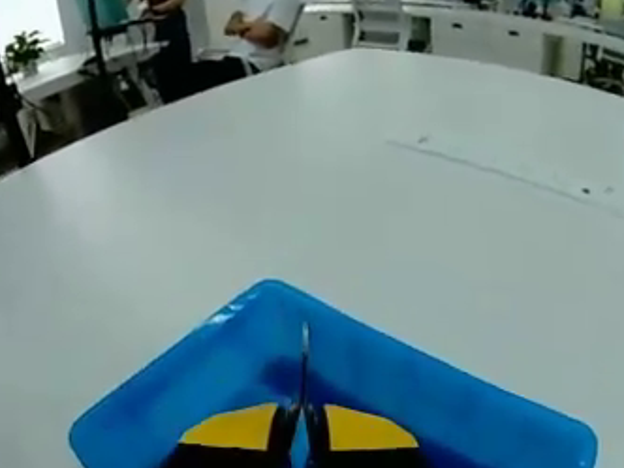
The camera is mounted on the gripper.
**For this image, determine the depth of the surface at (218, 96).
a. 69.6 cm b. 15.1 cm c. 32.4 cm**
a. 69.6 cm

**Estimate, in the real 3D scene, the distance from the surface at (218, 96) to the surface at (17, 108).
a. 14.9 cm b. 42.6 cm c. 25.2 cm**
b. 42.6 cm

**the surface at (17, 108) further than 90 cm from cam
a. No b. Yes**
a. No

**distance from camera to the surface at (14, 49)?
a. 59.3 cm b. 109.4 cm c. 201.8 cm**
c. 201.8 cm

